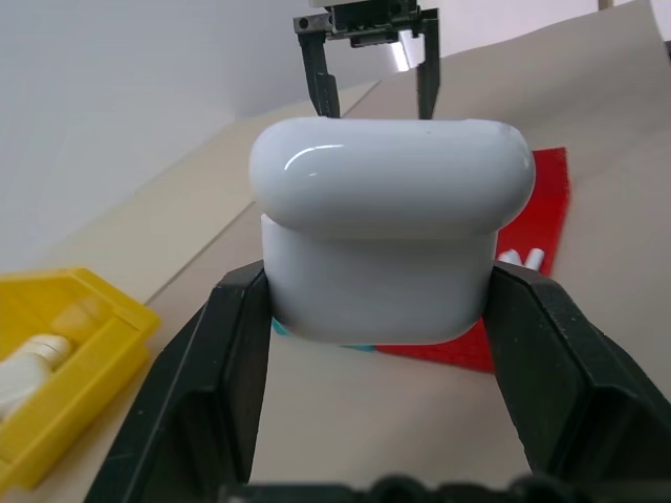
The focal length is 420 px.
Depth reading at pixel column 564, row 264? No need to be exact.
21 centimeters.

Going by depth from the camera, is pixel column 561, row 438 the nearer one relative to pixel column 168, row 270? Write 1 for yes and 0 for no.
1

Quick one: depth of pixel column 15, row 278? No need to be exact.
30 centimeters.

Pixel column 392, row 460 closer than 7 centimeters to the lens? Write 1 for yes and 0 for no.
0

distance camera pixel column 299, row 170
No need to be exact.
7 centimeters.

Could you check if pixel column 252, row 277 is closer to the camera than 3.9 centimeters? Write 1 for yes and 0 for no.
0

